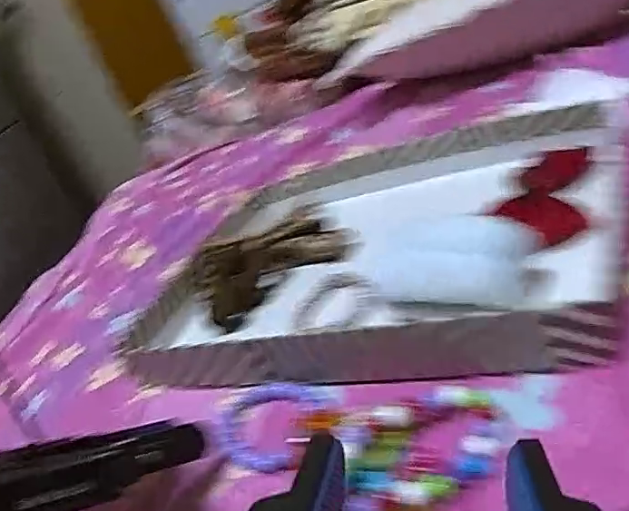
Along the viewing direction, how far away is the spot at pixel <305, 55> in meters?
1.056 m
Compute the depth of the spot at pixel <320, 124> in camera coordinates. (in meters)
0.806 m
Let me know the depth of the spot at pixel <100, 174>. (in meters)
1.894 m
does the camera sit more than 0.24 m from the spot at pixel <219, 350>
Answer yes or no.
yes
